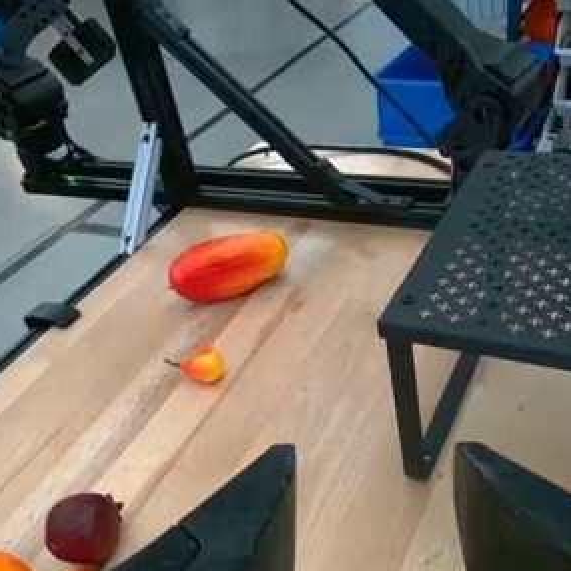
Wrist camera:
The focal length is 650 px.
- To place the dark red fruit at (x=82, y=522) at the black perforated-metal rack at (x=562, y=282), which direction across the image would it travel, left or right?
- right
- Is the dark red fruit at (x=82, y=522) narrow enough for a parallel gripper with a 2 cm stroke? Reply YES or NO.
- NO
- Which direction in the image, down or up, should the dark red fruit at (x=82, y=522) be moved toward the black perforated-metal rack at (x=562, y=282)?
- up
